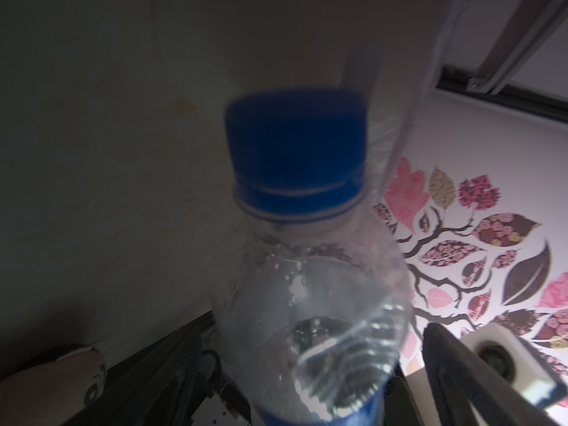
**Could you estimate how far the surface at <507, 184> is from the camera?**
The distance between the camera and the surface at <507, 184> comes out to 0.493 m.

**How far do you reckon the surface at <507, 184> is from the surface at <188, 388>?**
From the surface at <507, 184> to the surface at <188, 388> it is 0.690 m.

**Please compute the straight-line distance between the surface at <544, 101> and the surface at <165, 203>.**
The estimated distance from the surface at <165, 203> to the surface at <544, 101> is 0.779 m.

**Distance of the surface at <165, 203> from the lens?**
The surface at <165, 203> appears at a camera distance of 0.404 m.

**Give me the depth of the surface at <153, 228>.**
Relative to the camera, the surface at <153, 228> sits at a depth of 0.405 m.

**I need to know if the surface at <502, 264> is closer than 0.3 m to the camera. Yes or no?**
No

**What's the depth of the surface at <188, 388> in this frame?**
The surface at <188, 388> lies at roughly 0.098 m from the camera.

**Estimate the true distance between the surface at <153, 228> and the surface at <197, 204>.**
The distance separating the surface at <153, 228> and the surface at <197, 204> is roughly 0.084 m.

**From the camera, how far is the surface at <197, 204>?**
The scene depth at the surface at <197, 204> is 0.464 m.

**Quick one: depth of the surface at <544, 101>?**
The estimated depth of the surface at <544, 101> from the camera is 0.445 m.

